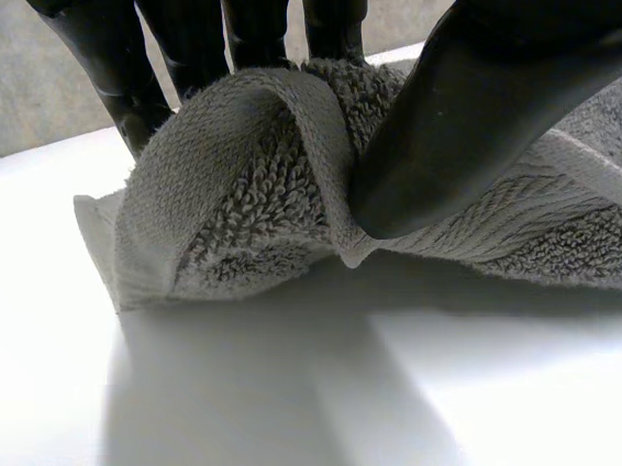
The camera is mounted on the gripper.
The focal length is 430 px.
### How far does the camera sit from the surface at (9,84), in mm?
603 millimetres

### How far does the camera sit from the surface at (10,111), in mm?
617 millimetres

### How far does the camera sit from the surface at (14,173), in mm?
537 millimetres

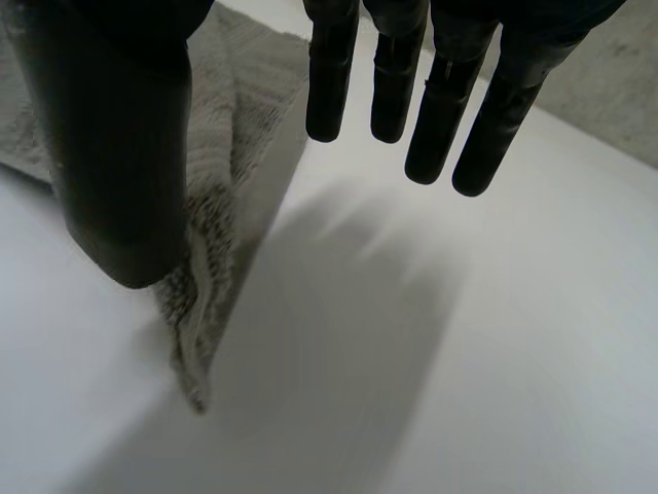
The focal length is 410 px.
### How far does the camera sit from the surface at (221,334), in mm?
146 millimetres

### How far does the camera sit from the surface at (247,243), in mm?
181 millimetres

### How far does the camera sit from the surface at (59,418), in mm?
113 millimetres

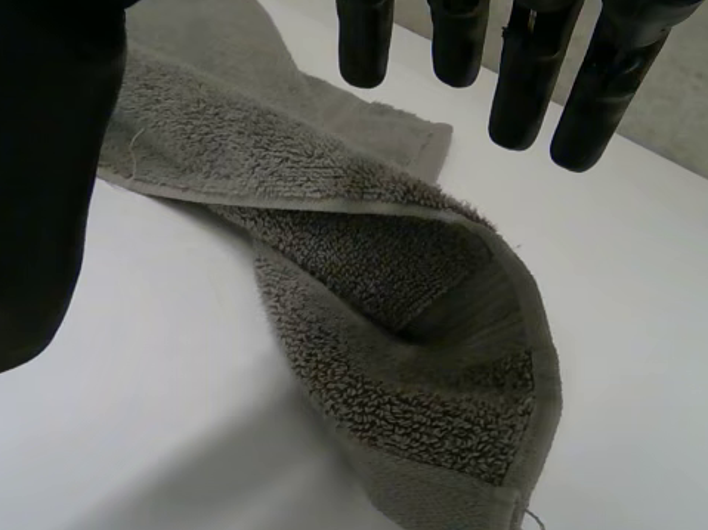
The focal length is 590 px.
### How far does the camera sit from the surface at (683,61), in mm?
610 millimetres

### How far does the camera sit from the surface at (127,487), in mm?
163 millimetres

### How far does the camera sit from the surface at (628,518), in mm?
210 millimetres

